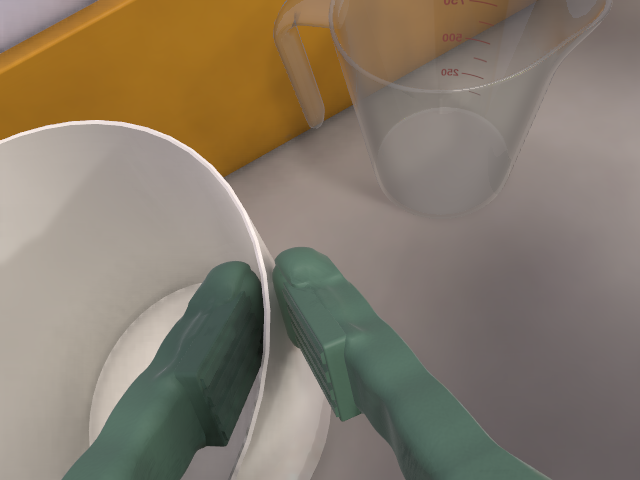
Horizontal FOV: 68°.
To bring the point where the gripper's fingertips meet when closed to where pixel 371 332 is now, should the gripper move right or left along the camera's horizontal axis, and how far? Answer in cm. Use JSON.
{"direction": "right", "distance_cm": 2.3}

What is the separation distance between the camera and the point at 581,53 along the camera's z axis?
14.71 inches

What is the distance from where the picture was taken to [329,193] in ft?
1.207

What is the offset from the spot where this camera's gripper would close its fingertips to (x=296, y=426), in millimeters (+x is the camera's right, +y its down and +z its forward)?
(6, 42, 12)

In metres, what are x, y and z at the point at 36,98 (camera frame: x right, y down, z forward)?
(-0.160, -0.080, 0.266)

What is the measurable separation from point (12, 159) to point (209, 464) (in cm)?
15.7

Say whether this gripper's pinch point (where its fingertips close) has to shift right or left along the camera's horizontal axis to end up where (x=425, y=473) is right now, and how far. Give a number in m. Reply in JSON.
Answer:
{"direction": "right", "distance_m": 0.029}

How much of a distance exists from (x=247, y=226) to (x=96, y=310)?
15.4 cm

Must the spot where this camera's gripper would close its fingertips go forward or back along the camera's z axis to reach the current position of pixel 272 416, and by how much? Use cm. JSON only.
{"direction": "back", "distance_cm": 1.9}

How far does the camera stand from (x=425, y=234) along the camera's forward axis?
33.8 cm

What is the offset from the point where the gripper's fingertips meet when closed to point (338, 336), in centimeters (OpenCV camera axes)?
(1.7, 0.3, -3.9)

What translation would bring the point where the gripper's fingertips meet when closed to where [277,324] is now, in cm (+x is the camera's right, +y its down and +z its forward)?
(0.2, 0.5, -1.5)

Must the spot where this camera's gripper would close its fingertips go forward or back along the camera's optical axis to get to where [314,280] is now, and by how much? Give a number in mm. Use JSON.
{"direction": "back", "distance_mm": 19}

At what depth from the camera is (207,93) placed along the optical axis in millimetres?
318

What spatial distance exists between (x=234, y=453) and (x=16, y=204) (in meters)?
0.144

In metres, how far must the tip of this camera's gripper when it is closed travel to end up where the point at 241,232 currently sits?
0.051

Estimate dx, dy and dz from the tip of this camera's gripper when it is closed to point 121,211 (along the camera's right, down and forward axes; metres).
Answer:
(-0.070, -0.028, 0.063)

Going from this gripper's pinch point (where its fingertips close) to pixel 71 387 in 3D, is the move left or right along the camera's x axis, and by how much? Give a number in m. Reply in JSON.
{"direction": "left", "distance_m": 0.111}

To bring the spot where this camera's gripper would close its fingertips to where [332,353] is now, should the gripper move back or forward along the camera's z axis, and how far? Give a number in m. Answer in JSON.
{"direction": "back", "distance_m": 0.040}

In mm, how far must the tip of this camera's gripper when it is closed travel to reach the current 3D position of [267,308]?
22
